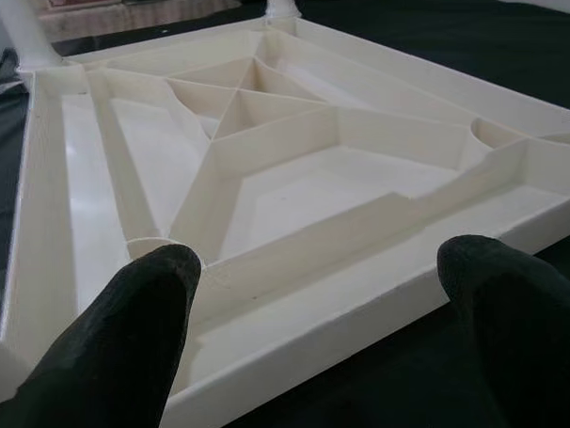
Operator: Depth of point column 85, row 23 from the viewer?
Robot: Close to 91.1 cm.
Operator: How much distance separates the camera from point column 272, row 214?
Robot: 23.5 cm, roughly.
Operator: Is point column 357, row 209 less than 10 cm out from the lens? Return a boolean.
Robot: False
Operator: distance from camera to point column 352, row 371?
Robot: It's roughly 15.0 cm from the lens.
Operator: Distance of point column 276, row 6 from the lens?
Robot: 52.9 cm.
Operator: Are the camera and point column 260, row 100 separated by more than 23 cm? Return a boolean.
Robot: True
